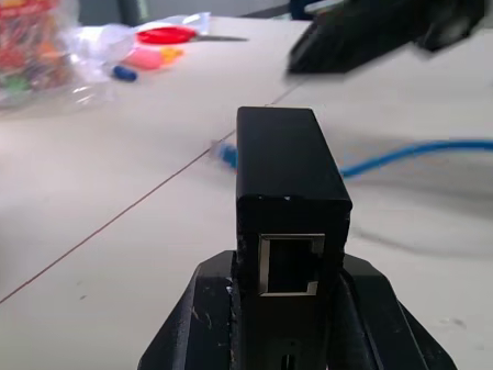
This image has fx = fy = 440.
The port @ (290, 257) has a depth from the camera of 0.08 m.
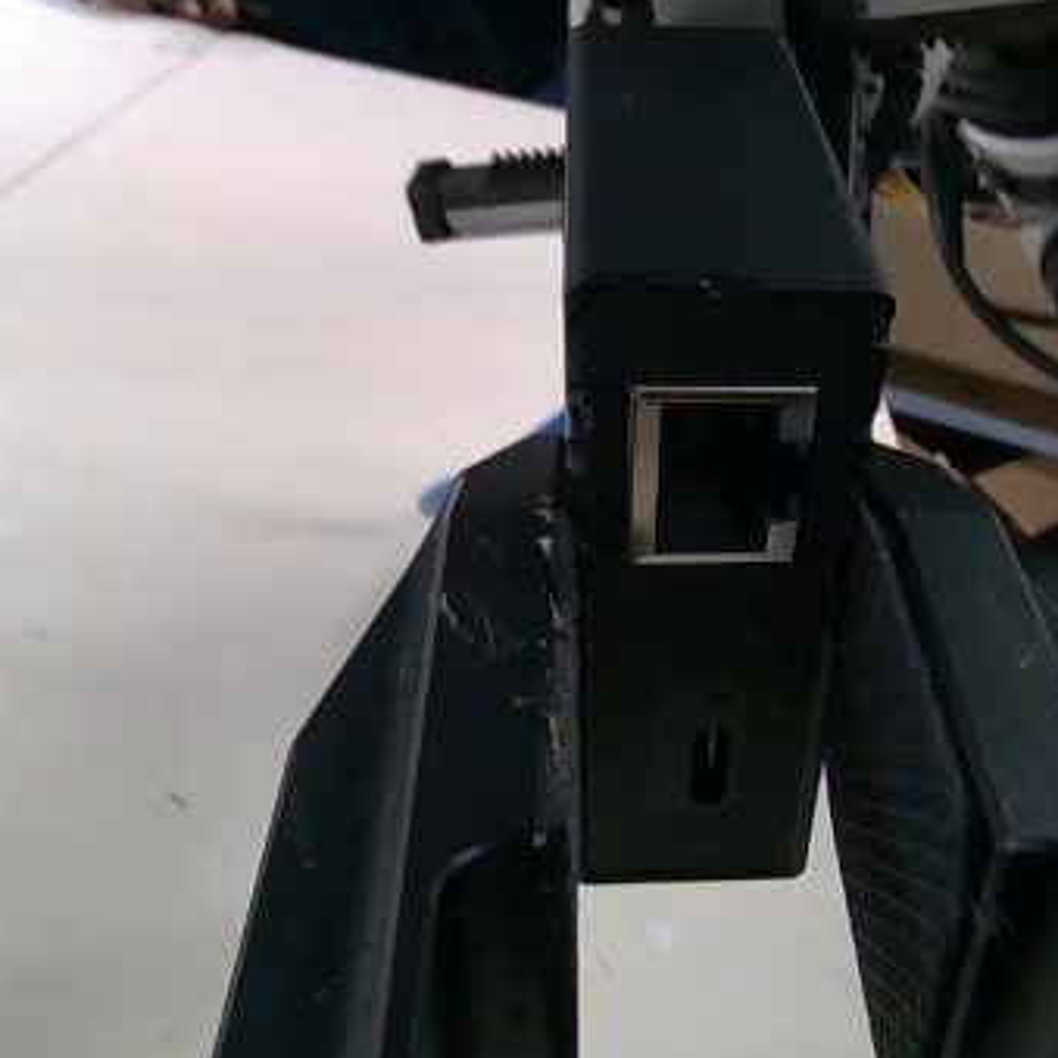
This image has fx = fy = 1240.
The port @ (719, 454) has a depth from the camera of 0.08 m.
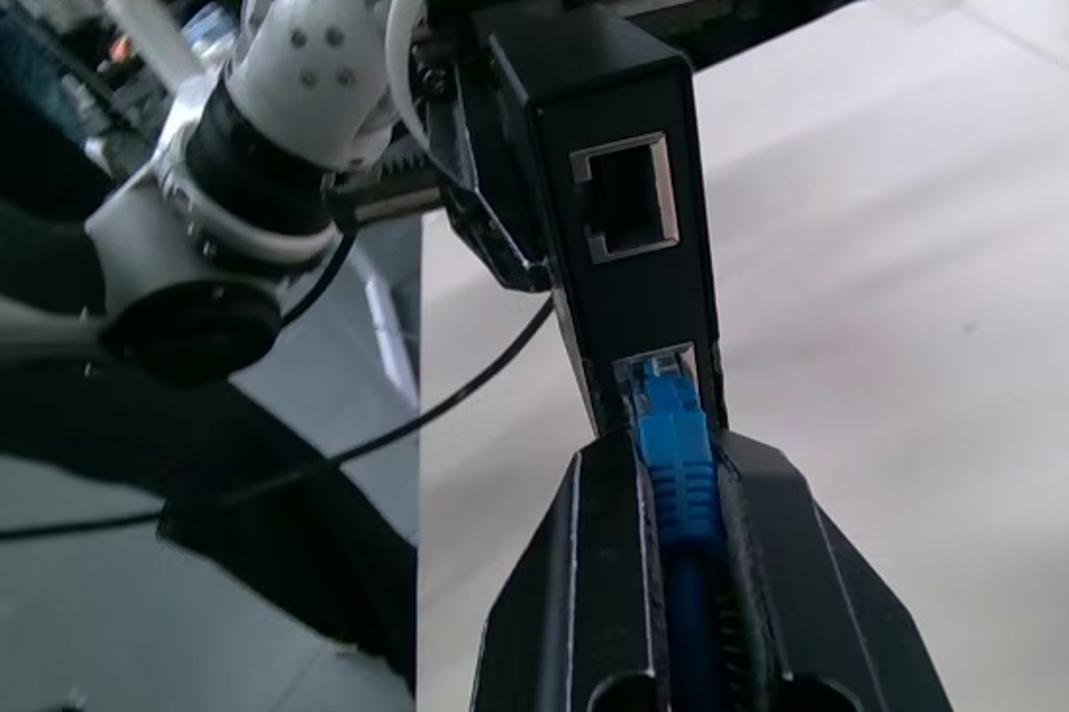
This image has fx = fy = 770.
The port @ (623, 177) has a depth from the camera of 0.10 m.
